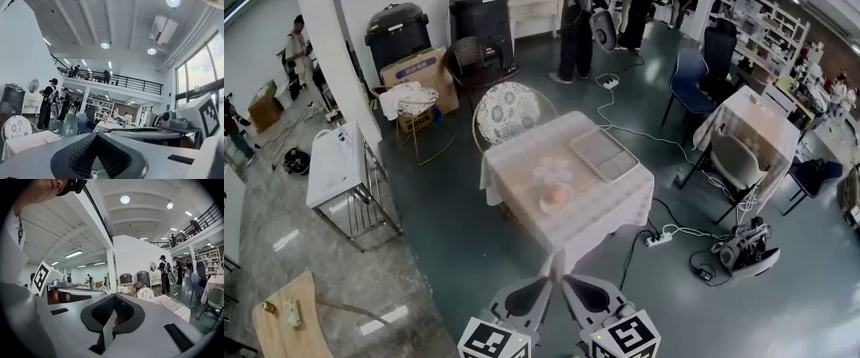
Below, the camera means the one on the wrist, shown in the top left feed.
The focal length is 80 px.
more remote of the cloth-covered table at (26, 143) and the spot at pixel (68, 125):
The spot at pixel (68, 125)
distance the cloth-covered table at (26, 143) to the spot at pixel (118, 126):
2.1 meters
distance from the spot at pixel (66, 123) to the spot at pixel (117, 48):
5.8 meters
depth reading for the spot at pixel (110, 57):
5.6 meters
depth at the spot at pixel (31, 93):
2.0 meters
Euclidean the spot at pixel (110, 57)–the spot at pixel (101, 55):
0.7 meters
more distant: the spot at pixel (118, 126) or the spot at pixel (66, 123):
The spot at pixel (66, 123)
